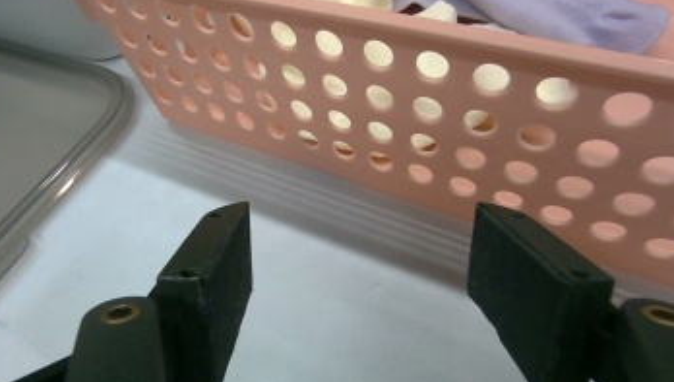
Between the pink basket seen at [498, 99] and point [399, 371], what's the distance?
1) 5 centimeters
2) 9 centimeters
3) 3 centimeters
4) 2 centimeters
=> 2
Between point [386, 119] and point [512, 41], what's the distance?
1) 2 centimeters
2) 10 centimeters
3) 5 centimeters
=> 3
Between point [506, 74] and point [28, 196], what's the distance?
1) 10 centimeters
2) 20 centimeters
3) 89 centimeters
4) 42 centimeters
=> 2
Between point [320, 293] and point [485, 94], what's the distance?
1) 9 centimeters
2) 4 centimeters
=> 1
Which is at a greater distance from the camera, point [399, 371] or the pink basket seen at [498, 99]?
1) the pink basket seen at [498, 99]
2) point [399, 371]
=> 2
Tell me whether point [320, 293] is closer to the camera than point [28, 196].
1) Yes
2) No
=> 1
Point [386, 119] vs point [512, 41]: is the first one farther from the camera?
1) No
2) Yes
=> 2
From where this photo was taken, how far away is point [485, 94]?
1) 18 centimeters
2) 11 centimeters
=> 2
